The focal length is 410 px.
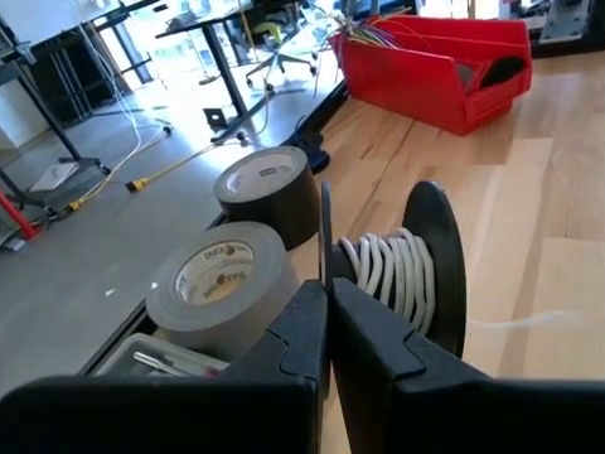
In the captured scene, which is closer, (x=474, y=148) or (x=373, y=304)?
(x=373, y=304)

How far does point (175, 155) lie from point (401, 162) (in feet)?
9.006

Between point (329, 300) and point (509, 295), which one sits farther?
point (509, 295)

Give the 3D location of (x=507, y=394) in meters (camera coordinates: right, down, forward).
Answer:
(0.017, 0.014, 0.035)

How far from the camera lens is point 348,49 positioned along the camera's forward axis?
2.069 ft

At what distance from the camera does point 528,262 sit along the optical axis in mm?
339

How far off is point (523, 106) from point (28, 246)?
2.894m

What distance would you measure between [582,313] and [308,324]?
295mm

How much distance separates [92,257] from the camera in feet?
7.126

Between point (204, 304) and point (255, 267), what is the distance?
0.173 feet

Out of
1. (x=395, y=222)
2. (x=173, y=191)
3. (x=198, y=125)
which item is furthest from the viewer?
(x=198, y=125)

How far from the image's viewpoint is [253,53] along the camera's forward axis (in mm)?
3449

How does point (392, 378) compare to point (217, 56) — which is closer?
point (392, 378)

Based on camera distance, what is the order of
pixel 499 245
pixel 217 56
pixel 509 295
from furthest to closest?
pixel 217 56, pixel 499 245, pixel 509 295

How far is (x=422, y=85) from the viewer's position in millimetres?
522

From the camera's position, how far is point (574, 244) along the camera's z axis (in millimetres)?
341

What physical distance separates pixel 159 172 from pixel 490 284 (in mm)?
2801

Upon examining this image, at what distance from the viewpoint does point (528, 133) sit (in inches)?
18.88

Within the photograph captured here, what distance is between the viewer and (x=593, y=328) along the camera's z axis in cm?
28.2

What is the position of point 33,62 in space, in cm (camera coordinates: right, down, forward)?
(-180.7, -110.4, 264.0)

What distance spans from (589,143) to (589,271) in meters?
0.187

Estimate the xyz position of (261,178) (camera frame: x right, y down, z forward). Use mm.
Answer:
(-46, -53, 451)

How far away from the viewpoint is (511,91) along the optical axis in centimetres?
49.5
